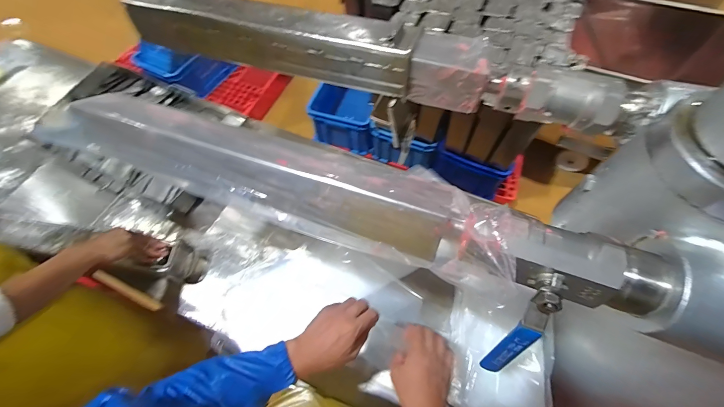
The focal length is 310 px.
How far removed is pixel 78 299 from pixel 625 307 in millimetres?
1165

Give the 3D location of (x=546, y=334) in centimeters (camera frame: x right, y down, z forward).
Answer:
(42.4, 30.0, 70.3)

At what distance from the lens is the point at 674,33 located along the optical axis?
1599 mm

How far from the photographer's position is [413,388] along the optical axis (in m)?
0.489

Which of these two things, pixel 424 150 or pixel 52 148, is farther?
pixel 424 150

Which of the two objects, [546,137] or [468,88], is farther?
[546,137]

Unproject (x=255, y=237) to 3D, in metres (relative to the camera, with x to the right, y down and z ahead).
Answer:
(-0.339, 0.108, 0.969)

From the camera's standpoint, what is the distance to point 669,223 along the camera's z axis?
0.353 meters

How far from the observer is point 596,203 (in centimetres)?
42.9

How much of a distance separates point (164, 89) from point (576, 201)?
4.643ft

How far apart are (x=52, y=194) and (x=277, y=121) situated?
1210 millimetres

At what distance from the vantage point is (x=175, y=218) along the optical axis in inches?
38.74

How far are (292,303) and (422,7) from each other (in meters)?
1.397

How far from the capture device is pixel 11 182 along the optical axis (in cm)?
114.1

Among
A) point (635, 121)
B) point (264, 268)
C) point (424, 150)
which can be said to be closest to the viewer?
point (635, 121)

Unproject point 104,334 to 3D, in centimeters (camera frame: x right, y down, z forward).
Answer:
(-73.3, 37.3, 87.1)

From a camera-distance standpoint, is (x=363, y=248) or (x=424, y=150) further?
(x=424, y=150)

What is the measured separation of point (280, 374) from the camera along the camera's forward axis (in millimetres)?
472

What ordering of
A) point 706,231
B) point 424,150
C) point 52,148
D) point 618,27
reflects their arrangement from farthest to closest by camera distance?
1. point 618,27
2. point 424,150
3. point 52,148
4. point 706,231

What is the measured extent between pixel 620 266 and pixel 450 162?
1212 mm

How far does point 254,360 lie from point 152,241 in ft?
1.606

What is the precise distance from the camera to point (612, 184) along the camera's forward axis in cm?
40.4

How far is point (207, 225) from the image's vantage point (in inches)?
40.16
